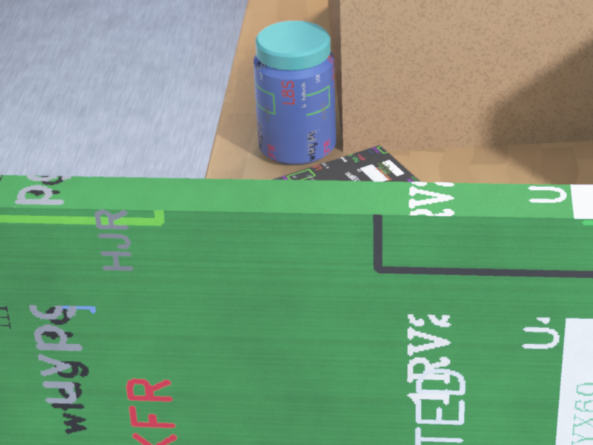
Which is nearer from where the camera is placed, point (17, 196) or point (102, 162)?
point (17, 196)

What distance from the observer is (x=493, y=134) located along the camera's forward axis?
1244 millimetres

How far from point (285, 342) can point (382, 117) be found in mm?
697

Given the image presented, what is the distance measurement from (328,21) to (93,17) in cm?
155.9

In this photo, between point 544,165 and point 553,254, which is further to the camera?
point 544,165

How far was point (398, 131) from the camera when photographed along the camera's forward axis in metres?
1.240

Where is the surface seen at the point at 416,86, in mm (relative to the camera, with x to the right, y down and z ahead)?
(95, -107, 1216)

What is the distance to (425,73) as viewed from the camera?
121.0cm

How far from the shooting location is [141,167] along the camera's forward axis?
8.155 feet

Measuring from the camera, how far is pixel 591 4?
1180mm

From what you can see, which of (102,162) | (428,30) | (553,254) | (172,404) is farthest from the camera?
(102,162)

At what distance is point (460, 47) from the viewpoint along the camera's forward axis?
119.7cm

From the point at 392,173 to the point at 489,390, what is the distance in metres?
0.554

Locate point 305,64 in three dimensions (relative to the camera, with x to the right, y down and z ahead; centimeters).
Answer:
(0.7, -12.1, 118.1)

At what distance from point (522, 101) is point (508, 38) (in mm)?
60

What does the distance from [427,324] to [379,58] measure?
682 mm

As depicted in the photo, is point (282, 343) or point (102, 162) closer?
point (282, 343)

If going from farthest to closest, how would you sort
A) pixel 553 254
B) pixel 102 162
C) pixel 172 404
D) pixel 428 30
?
pixel 102 162 → pixel 428 30 → pixel 172 404 → pixel 553 254

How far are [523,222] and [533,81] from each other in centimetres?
72.3

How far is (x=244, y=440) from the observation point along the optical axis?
1.899 feet

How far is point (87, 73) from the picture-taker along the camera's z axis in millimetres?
2747

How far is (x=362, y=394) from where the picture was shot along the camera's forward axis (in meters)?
0.561

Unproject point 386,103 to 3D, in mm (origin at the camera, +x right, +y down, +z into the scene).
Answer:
(72, -95, 1224)
